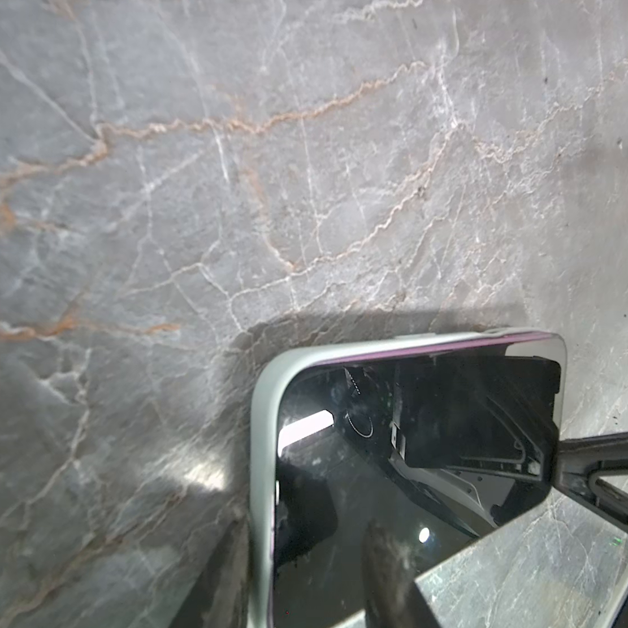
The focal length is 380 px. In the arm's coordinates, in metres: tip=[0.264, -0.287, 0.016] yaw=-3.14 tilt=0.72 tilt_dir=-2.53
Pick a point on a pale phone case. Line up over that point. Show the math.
Pale phone case: at (265, 454)
Going straight down, the gripper lands at: (293, 534)
Offset right in the picture: about -0.008 m
Offset up in the picture: about 0.021 m
Picture right, in the arm's axes = (cos(yaw), sin(yaw)) = (cos(-3.14), sin(-3.14)) = (-1.000, -0.002)
Picture up, in the arm's axes = (-sin(yaw), cos(yaw)) = (0.002, -1.000)
Move = offset right * picture right + offset up * picture up = -0.008 * (-1.000, -0.002) + 0.021 * (0.002, -1.000) = (0.008, -0.021) m
Target = tip + move = (0.264, -0.287) + (0.008, -0.021) = (0.272, -0.308) m
Length of the move = sqrt(0.008^2 + (-0.021)^2) = 0.022 m
Lined up before moving (within 0.02 m)? 0.022 >= 0.02, so no
